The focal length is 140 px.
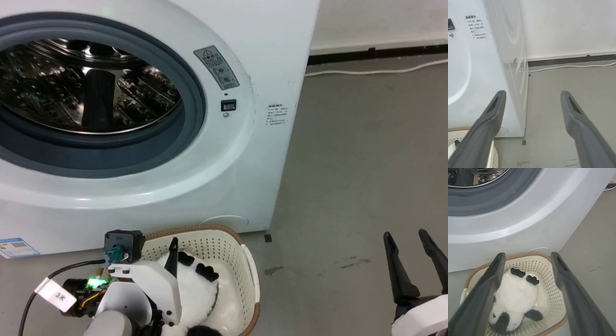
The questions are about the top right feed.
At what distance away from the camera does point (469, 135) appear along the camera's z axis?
0.070 meters

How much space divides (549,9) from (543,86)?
16.44 inches

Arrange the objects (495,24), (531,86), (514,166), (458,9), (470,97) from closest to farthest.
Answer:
(458,9) → (495,24) → (470,97) → (514,166) → (531,86)

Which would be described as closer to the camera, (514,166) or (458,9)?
(458,9)

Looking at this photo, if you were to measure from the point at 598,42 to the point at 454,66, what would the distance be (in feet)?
2.620

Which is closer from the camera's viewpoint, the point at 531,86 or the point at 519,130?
the point at 519,130

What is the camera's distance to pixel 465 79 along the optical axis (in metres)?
0.377

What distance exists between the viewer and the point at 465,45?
31.3 cm

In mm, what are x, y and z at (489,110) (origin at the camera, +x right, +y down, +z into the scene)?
(-28, 17, 88)

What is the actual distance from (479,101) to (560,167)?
1.204ft

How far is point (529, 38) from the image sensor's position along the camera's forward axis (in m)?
0.826

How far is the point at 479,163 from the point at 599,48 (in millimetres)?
954

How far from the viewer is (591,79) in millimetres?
805

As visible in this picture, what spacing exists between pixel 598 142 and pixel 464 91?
391 millimetres

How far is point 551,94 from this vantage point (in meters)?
0.758

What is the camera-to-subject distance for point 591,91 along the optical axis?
2.430 feet

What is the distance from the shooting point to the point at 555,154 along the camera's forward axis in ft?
1.714

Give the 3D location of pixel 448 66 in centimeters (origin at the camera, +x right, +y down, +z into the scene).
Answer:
(-22.1, -4.7, 35.7)

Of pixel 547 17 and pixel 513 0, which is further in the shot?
pixel 547 17

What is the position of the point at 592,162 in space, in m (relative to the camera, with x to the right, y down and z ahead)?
(0.027, 0.036, 0.061)

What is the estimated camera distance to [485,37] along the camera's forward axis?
28.2 centimetres

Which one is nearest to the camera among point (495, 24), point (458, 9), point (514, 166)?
point (458, 9)

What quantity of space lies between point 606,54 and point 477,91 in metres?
0.816
